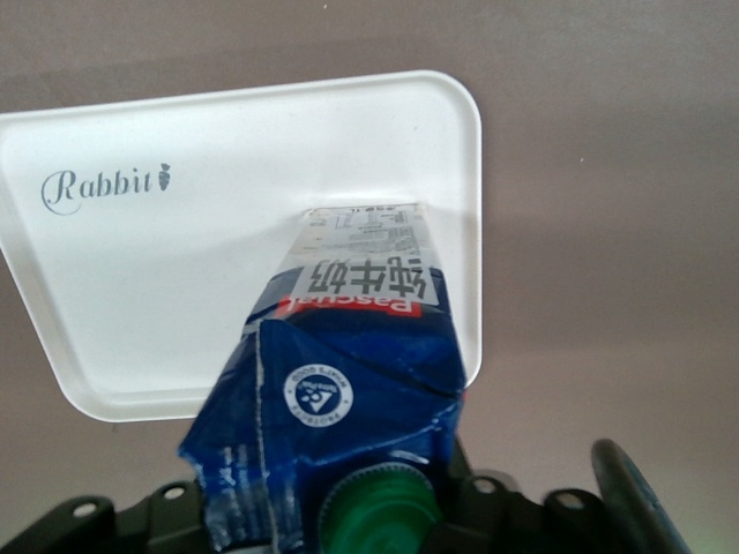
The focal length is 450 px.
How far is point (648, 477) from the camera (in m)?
0.363
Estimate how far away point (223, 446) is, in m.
0.107
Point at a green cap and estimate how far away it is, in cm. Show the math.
Pixel: (381, 510)
Edge pixels: (323, 508), (438, 508)
Apparent span = 438 - 323 = 115 px
True span ≈ 2.8 cm
Depth = focal length · true span / apparent span = 450 · 2.8 / 115 = 11.0 cm
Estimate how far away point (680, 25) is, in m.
0.241
